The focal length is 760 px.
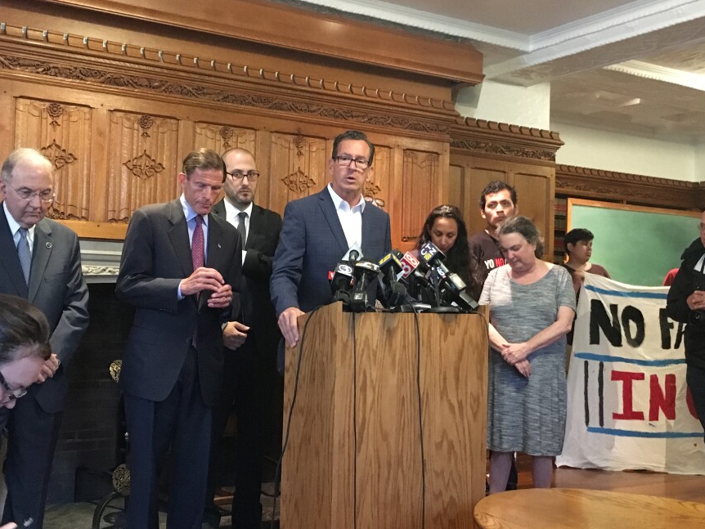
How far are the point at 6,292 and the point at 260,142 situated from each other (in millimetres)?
2220

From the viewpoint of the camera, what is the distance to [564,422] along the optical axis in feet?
10.8

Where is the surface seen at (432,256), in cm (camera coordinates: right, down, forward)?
(25, -3, 235)

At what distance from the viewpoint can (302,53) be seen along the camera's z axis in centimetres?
483

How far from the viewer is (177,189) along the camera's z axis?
14.4 feet

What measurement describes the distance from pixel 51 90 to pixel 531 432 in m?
3.01

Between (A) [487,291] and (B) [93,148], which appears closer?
(A) [487,291]

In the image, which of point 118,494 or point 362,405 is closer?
point 362,405

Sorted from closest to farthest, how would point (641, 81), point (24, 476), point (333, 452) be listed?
point (333, 452) < point (24, 476) < point (641, 81)

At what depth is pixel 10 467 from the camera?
8.97 ft

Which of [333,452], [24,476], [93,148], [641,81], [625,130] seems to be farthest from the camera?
[625,130]

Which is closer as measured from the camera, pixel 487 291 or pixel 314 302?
pixel 314 302

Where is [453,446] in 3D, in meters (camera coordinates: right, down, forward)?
(0.31, 0.55, 2.29)

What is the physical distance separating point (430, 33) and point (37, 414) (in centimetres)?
372

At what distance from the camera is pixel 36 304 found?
2.79 meters

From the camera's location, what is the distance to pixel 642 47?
199 inches

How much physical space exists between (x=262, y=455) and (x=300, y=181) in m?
1.94

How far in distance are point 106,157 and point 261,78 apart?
1.08 meters

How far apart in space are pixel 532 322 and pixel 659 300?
2354 mm

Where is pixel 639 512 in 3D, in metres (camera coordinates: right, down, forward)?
(0.75, 0.65, 1.97)

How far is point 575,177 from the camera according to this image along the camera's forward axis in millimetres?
7905

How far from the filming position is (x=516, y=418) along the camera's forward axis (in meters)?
3.27

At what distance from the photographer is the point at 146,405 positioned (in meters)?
2.86
